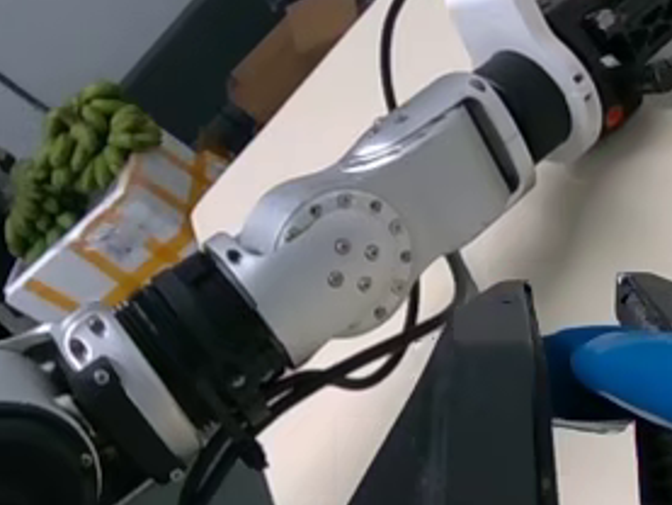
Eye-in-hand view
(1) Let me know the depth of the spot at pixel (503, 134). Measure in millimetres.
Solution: 365 mm.
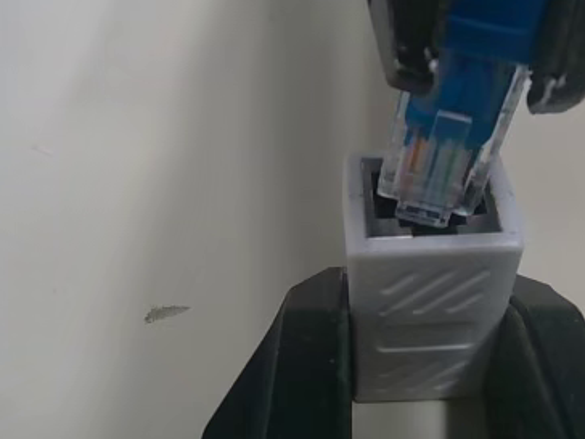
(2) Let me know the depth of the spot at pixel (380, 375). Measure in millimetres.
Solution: 85 mm.
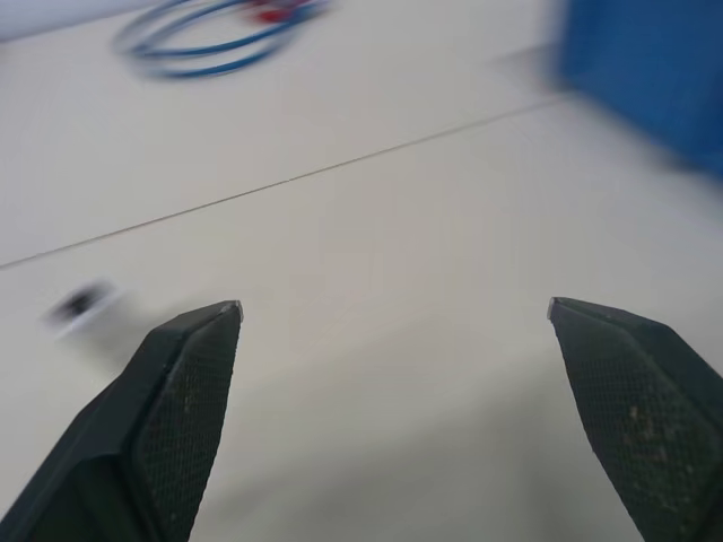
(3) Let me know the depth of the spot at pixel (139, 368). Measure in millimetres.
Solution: 67 mm.
